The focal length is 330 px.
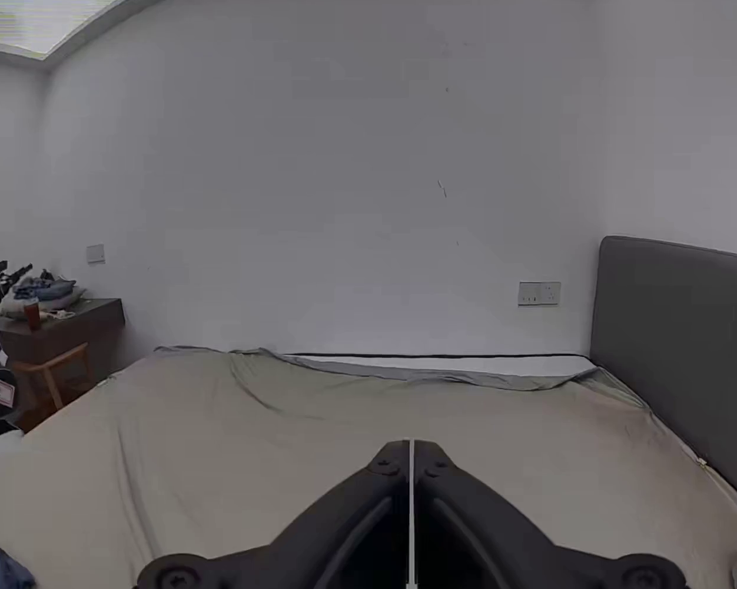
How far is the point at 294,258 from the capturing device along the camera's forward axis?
125.8 centimetres

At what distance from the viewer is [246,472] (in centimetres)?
66.9

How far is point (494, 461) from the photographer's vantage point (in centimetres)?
66.3

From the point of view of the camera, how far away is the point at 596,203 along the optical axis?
3.278 feet

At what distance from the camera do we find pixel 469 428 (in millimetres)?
803

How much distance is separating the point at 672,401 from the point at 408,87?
4.291 feet

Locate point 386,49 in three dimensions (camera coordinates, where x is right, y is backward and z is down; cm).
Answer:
(3.8, -101.2, -88.9)

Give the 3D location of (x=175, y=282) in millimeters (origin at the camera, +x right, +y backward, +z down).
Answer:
(-883, -1385, -62)

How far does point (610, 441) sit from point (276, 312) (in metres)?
1.23

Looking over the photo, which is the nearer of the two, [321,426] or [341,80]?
[321,426]

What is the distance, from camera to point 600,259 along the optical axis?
104.6 cm

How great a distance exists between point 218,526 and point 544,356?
122.1 centimetres

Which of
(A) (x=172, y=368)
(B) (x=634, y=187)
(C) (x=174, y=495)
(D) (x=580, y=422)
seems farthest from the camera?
(A) (x=172, y=368)

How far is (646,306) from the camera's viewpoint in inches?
30.49

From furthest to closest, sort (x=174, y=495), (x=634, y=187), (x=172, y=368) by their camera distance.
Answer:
(x=172, y=368), (x=634, y=187), (x=174, y=495)

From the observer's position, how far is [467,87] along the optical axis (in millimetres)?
1000

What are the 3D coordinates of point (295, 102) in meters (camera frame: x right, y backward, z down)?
(-0.289, -1.118, -0.718)

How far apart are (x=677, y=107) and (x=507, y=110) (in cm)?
75.1

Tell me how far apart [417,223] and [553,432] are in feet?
2.62

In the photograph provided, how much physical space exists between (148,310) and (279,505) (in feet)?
4.28

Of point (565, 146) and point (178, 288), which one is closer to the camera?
point (565, 146)

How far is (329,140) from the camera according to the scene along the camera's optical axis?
1.13 metres
